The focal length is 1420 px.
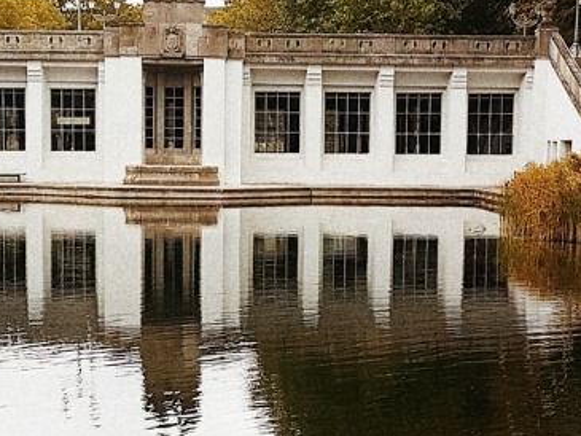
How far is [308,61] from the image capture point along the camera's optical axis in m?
34.9

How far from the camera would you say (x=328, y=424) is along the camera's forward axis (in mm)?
7933

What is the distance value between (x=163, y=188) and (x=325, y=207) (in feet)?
12.1

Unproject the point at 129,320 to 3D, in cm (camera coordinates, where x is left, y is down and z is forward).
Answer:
(132, 85, 1167)

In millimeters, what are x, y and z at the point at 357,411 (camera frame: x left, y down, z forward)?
(-384, 1118, 8280)

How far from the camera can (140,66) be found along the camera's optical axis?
33.8 metres

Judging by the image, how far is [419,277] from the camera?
1553cm

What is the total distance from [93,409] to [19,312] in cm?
407

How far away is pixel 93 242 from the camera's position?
63.4ft

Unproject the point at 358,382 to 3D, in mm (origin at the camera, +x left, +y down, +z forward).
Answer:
(-437, 1059, 9204)

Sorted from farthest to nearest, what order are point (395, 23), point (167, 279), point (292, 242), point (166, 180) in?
point (395, 23), point (166, 180), point (292, 242), point (167, 279)

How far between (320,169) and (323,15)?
43.9 feet

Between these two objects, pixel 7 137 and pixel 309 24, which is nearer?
pixel 7 137

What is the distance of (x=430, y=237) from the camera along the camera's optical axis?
21.3 metres

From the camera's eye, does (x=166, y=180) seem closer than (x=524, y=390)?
No

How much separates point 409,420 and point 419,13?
36.9 m

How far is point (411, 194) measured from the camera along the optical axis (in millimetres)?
31657

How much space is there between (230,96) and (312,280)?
1985cm

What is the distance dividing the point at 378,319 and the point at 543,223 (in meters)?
8.65

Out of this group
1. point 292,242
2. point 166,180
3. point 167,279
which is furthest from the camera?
point 166,180

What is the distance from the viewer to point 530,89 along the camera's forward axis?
35629mm

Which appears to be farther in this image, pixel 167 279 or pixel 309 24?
pixel 309 24

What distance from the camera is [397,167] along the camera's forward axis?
3619 cm
